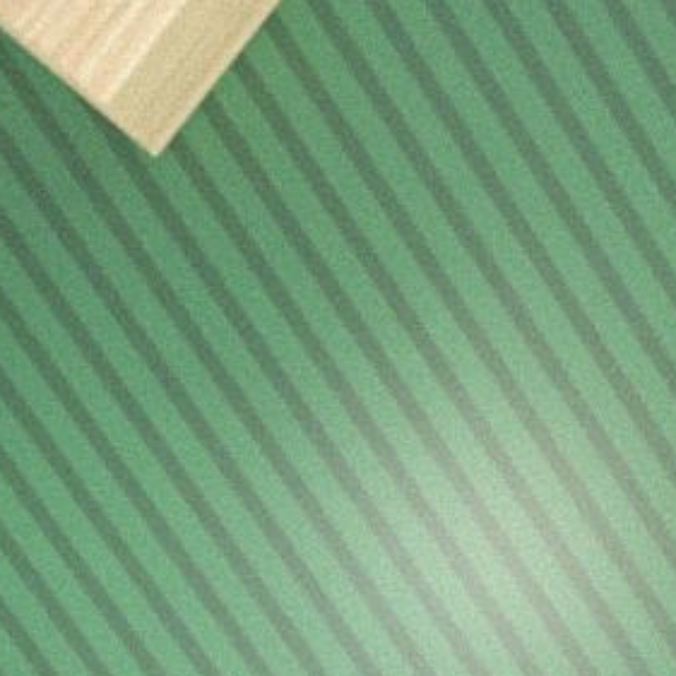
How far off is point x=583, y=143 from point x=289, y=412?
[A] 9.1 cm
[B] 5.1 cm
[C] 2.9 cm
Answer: [A] 9.1 cm
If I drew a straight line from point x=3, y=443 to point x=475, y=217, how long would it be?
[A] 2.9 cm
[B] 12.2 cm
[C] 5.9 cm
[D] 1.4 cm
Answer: [B] 12.2 cm
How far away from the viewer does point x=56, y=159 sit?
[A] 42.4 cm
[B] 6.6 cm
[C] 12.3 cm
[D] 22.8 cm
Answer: [D] 22.8 cm
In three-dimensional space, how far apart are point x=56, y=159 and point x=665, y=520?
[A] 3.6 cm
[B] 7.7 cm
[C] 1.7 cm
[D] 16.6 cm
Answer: [D] 16.6 cm
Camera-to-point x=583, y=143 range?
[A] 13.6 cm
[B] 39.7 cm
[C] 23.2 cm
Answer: [C] 23.2 cm
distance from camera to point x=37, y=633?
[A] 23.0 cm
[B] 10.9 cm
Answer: [A] 23.0 cm
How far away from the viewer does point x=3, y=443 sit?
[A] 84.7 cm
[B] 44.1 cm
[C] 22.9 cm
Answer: [C] 22.9 cm
